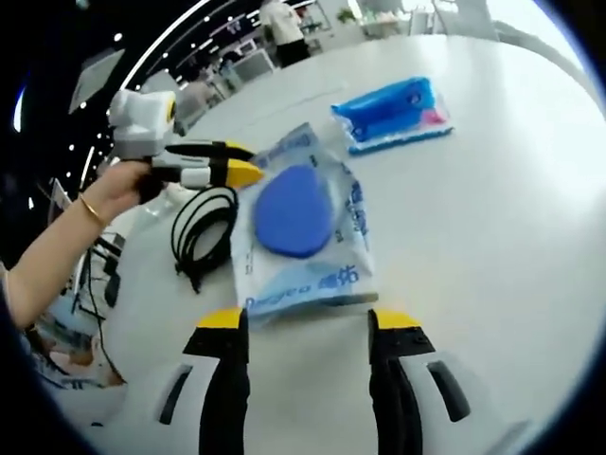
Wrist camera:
[request] Report the depth value at the spot at pixel (x=228, y=289). Measure in cm. Just the number.
[reply] 17.9
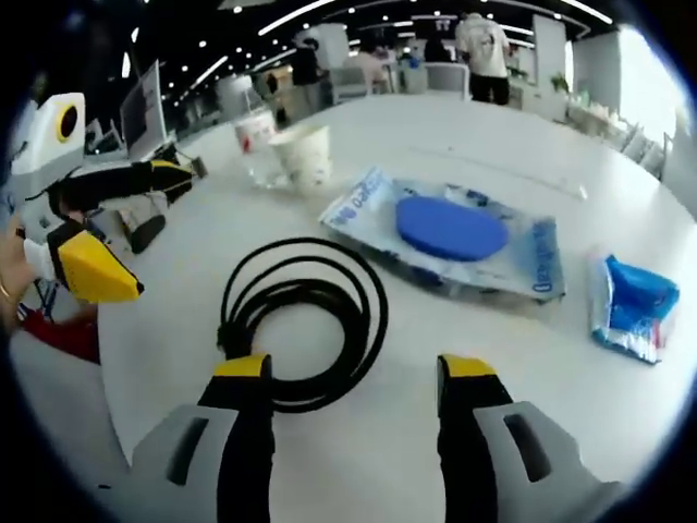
[request] Report the depth value at the spot at pixel (x=438, y=227). Measure in cm. Just the number.
[reply] 18.5
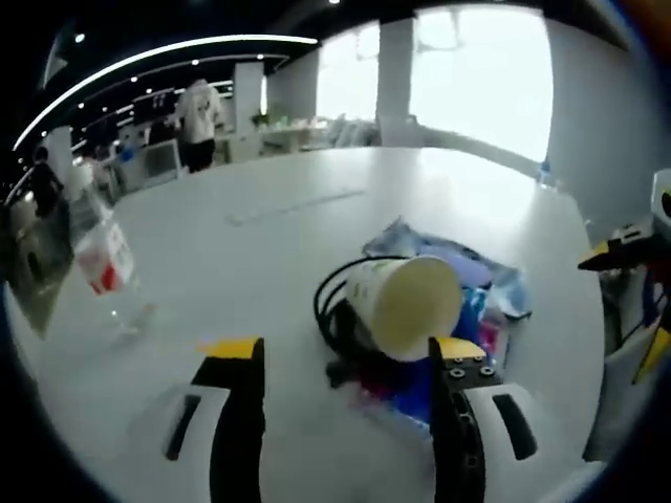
[request] Report the depth value at the spot at pixel (x=209, y=239). Measure in cm. Just the number.
[reply] 30.4
